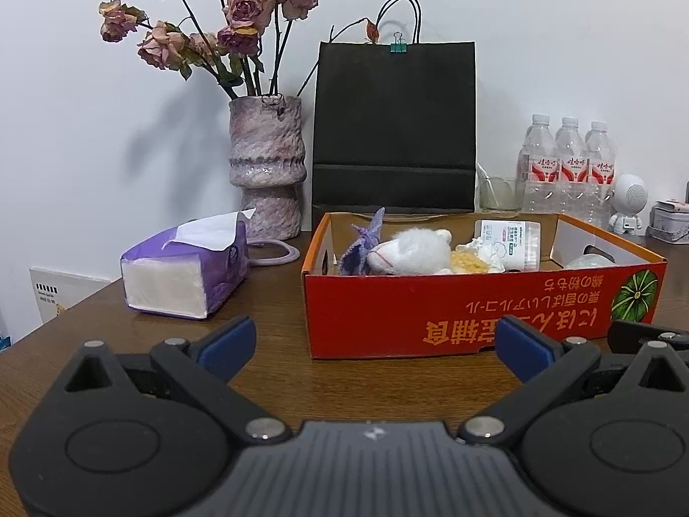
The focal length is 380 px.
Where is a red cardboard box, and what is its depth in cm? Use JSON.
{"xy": [354, 315], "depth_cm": 26.2}
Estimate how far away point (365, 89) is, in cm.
55.6
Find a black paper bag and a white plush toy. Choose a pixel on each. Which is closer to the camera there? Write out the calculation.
Black paper bag: at (393, 118), depth ≈ 55.9 cm
White plush toy: at (416, 252), depth ≈ 26.4 cm
Comparison: 26.4 < 55.9
Closer: white plush toy
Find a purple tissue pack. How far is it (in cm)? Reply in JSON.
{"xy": [184, 270], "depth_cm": 31.2}
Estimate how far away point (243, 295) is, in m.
0.392
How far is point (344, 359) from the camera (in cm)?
27.5
